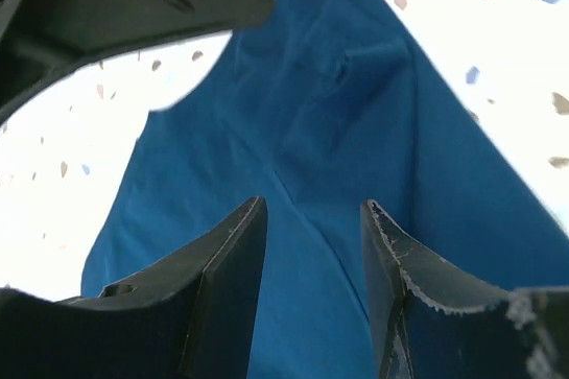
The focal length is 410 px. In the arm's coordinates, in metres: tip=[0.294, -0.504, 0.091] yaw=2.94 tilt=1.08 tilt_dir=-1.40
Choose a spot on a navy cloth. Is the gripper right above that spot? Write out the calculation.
Navy cloth: at (323, 112)
Spot straight below the gripper: (394, 203)
Error right in the picture: about -0.042 m
Error up in the picture: about 0.051 m
Picture right, in the arm's axes = (cos(yaw), sin(yaw)) = (cos(2.94), sin(2.94)) = (-0.980, 0.200)
Picture up, in the arm's axes = (-sin(yaw), cos(yaw)) = (-0.200, -0.980)
Move = error right * picture right + error up * picture up = -0.042 * (-0.980, 0.200) + 0.051 * (-0.200, -0.980) = (0.031, -0.058) m
Goal = tip + move = (0.294, -0.504) + (0.031, -0.058) = (0.325, -0.562) m
Length of the move = sqrt(0.031^2 + (-0.058)^2) = 0.066 m
Lined up (within 0.02 m)? 0.066 >= 0.02, so no
